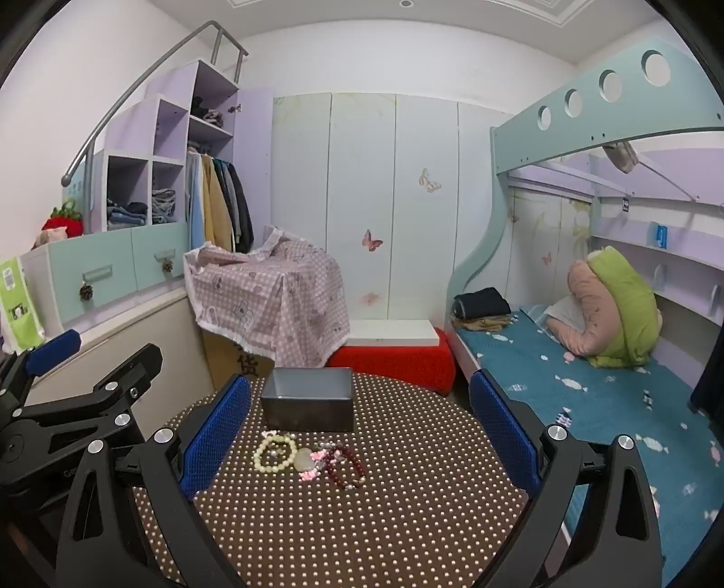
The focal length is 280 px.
### what is distance of the surface at (269, 68) to the camera
Answer in meters. Just the number.
1.36

### what is distance of the surface at (277, 291) to the camera
Answer in meters. Just the number.
0.99

### what is distance of the surface at (374, 486) to the camera
Answer in meters. Just the number.
0.31

